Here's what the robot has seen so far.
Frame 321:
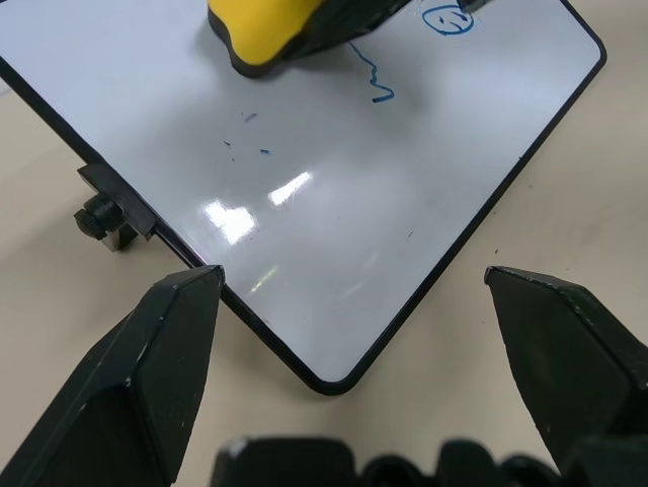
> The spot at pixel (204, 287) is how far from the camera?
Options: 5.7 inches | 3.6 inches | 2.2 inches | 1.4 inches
3.6 inches
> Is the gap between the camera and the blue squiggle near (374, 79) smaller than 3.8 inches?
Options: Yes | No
No
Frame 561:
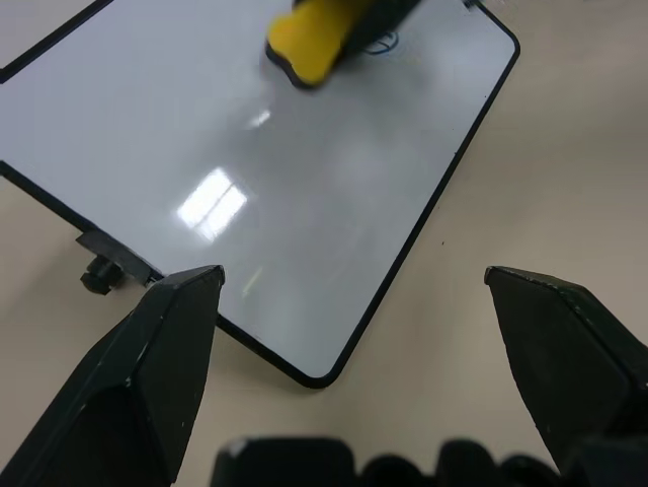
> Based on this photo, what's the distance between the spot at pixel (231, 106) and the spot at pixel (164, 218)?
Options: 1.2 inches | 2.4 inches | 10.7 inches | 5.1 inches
2.4 inches
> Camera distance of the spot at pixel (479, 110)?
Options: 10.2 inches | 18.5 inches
10.2 inches
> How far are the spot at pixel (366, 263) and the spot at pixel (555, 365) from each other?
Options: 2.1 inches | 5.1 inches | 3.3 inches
5.1 inches
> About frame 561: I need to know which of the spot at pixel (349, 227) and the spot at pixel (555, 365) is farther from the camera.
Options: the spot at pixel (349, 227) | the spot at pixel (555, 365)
the spot at pixel (349, 227)
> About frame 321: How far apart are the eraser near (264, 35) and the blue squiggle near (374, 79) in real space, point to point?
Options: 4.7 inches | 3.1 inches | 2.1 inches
2.1 inches
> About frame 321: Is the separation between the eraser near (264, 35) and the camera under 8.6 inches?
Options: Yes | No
Yes
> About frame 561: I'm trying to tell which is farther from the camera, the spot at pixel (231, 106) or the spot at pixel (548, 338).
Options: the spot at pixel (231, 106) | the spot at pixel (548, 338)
the spot at pixel (231, 106)
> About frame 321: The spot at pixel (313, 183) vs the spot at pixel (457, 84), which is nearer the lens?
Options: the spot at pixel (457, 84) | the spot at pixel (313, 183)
the spot at pixel (313, 183)
